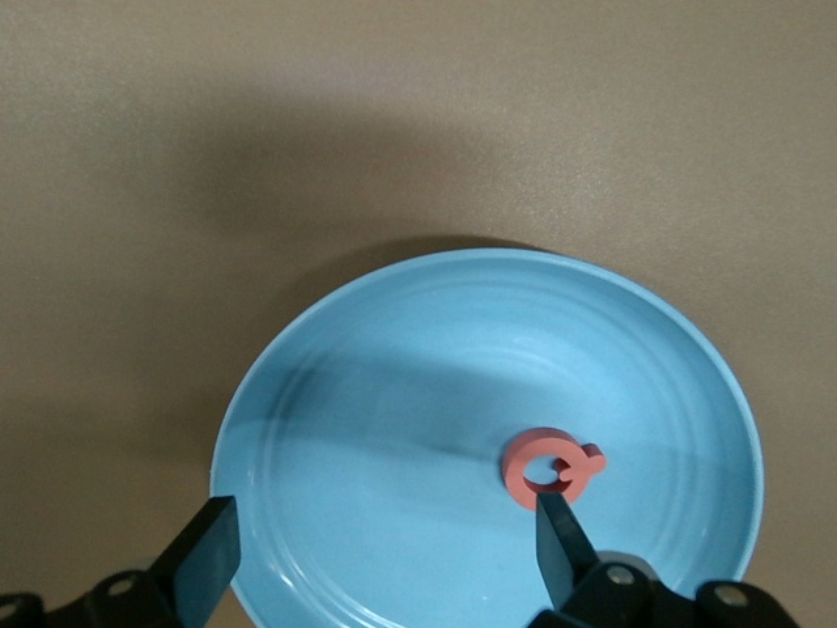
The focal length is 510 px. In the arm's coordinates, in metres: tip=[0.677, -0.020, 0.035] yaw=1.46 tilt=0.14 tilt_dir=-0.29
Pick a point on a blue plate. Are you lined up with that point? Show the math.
Blue plate: at (392, 393)
Going straight down, the gripper lands at: (395, 448)
Gap right in the picture: about 0.000 m
Gap up in the picture: about 0.023 m
Picture right, in the arm's axes = (cos(yaw), sin(yaw)) = (cos(1.46), sin(1.46)) = (0.111, 0.994)
Picture up, in the arm's axes = (-sin(yaw), cos(yaw)) = (-0.994, 0.111)
Move = gap right * picture right + gap up * picture up = 0.000 * (0.111, 0.994) + 0.023 * (-0.994, 0.111) = (-0.023, 0.003) m
Goal = tip + move = (0.677, -0.020) + (-0.023, 0.003) = (0.654, -0.017) m
Distance to move = sqrt((-0.023)^2 + 0.003^2) = 0.023 m
Lined up (within 0.02 m)? 0.023 >= 0.02, so no
